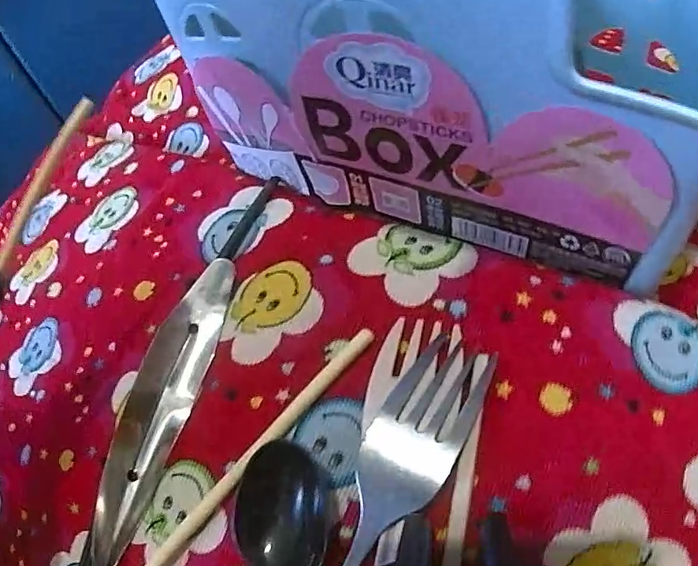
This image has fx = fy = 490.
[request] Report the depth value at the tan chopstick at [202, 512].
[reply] Roughly 12.8 centimetres
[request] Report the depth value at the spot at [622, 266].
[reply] Roughly 13.3 centimetres
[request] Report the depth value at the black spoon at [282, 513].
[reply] Roughly 11.3 centimetres
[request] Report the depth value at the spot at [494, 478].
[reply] Roughly 11.5 centimetres
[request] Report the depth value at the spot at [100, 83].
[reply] Roughly 48.6 centimetres
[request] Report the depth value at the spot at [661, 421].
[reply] Roughly 11.0 centimetres
